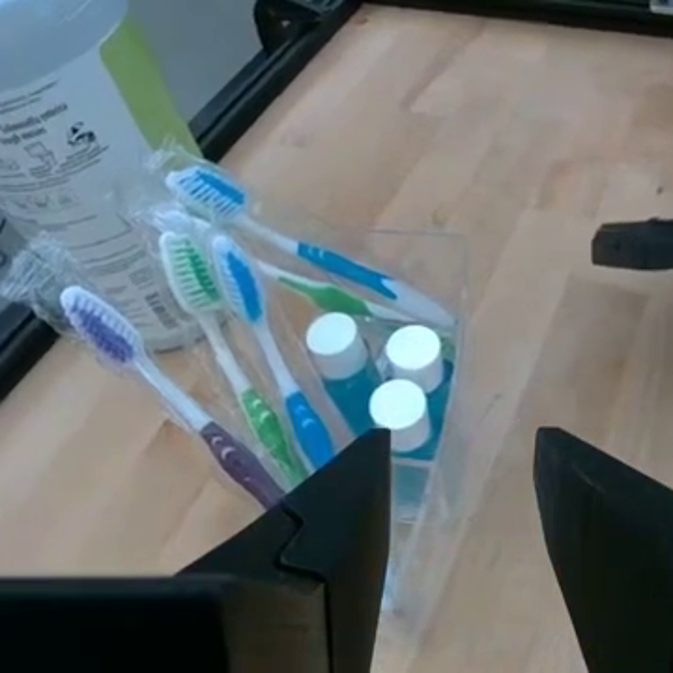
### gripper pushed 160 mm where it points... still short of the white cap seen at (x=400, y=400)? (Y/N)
N.

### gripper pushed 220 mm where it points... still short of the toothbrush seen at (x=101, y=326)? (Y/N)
N.

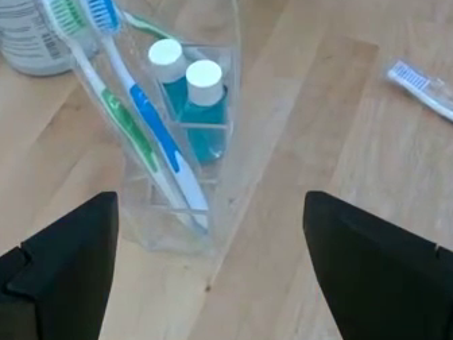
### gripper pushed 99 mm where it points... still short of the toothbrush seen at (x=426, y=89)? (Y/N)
Y.

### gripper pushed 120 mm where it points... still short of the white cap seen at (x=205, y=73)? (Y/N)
Y.

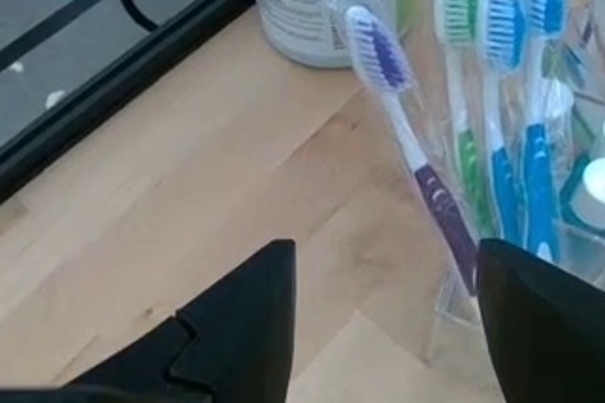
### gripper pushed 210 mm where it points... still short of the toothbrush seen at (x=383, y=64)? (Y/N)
N.

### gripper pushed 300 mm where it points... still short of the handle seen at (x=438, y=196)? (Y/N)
N.

